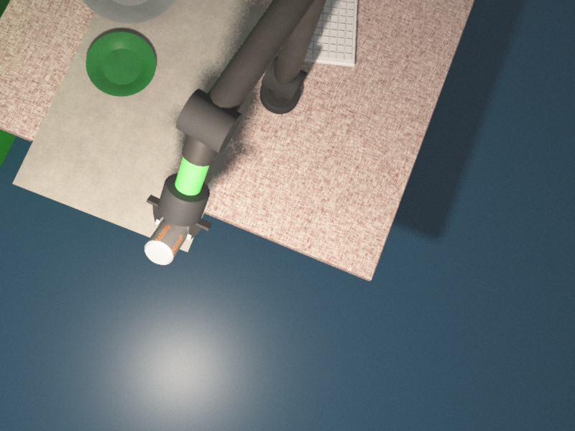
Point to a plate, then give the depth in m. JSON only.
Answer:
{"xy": [121, 64], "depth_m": 1.603}

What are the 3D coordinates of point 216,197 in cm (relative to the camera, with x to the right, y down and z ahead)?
(-16.1, -4.2, 157.4)

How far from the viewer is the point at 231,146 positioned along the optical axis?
5.248 ft

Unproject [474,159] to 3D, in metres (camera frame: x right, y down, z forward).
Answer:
(0.641, -0.191, 2.381)

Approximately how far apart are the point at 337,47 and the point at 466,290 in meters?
1.022

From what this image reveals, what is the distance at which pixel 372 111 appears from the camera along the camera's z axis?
1.656 metres

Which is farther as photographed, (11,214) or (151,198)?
(11,214)

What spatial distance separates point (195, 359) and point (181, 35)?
3.319 ft

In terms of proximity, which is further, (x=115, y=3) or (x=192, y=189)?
(x=115, y=3)

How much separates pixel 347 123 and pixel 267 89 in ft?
0.681

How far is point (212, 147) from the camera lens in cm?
105.9

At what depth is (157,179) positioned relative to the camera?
5.136 feet

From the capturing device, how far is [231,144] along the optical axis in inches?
63.03

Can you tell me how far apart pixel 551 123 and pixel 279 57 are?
1.393 meters

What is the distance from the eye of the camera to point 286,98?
62.42 inches

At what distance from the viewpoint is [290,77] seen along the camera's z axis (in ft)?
4.816

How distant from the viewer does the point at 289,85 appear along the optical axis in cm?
149.8

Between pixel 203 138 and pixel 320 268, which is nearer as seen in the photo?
pixel 203 138
